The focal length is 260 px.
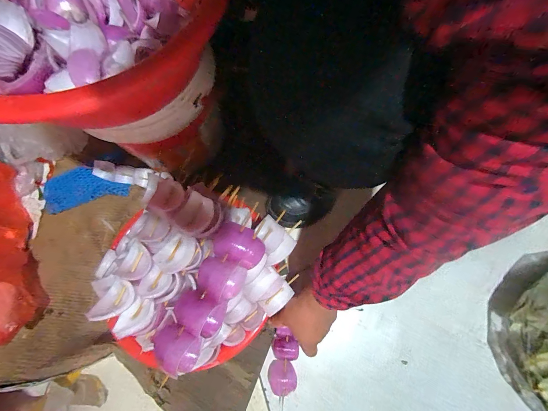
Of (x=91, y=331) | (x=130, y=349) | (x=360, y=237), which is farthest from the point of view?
(x=91, y=331)

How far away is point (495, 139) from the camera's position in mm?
148

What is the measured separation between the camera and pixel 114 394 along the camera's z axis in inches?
18.95

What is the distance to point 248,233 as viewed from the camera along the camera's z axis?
33.1 centimetres

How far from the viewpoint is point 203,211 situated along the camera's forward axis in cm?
32.5

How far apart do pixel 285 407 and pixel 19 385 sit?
1.502 feet

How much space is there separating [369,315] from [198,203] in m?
0.397

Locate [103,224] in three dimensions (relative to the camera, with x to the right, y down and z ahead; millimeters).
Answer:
(-364, 40, 560)

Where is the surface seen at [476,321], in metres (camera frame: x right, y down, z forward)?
(0.384, 0.221, 0.499)

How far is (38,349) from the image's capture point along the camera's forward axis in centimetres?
46.9

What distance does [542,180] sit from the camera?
0.154 m

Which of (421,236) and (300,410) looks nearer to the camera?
(421,236)

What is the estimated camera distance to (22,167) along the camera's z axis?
0.565 meters

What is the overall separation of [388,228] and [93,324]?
0.565 m

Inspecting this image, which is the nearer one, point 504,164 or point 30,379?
point 504,164

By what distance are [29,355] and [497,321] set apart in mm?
843

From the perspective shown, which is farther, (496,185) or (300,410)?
(300,410)

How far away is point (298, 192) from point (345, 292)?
0.822ft

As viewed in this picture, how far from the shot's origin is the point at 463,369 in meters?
0.474

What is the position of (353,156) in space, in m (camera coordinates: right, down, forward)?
(0.156, -0.097, 0.513)

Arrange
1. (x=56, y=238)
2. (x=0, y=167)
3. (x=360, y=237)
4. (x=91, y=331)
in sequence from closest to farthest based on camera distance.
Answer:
(x=360, y=237)
(x=91, y=331)
(x=56, y=238)
(x=0, y=167)

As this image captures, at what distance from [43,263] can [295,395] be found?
0.556 m

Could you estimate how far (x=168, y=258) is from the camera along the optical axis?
0.322 metres
